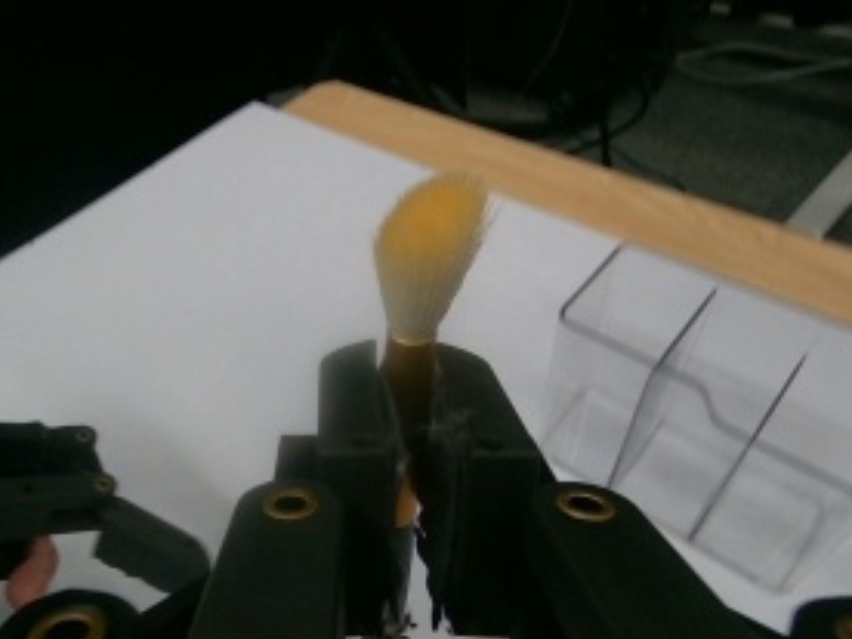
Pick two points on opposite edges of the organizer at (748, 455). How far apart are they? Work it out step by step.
Actual span ≈ 11.3 cm
Edge pixels: (686, 540), (775, 303)
Span in pixels = √((775 − 686)² + (540 − 303)²) = 253 px
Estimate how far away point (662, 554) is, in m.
0.07
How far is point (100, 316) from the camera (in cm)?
46.2
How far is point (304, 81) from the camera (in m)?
1.61
